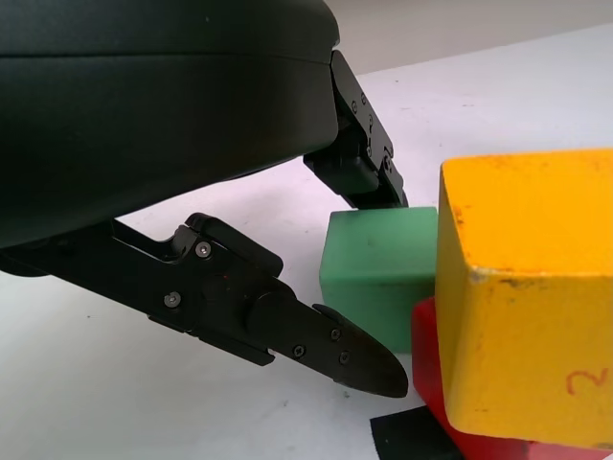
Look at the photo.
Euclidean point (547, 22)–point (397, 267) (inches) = 24.3
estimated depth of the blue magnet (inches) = can't see any blue magnet
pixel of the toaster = no toaster visible
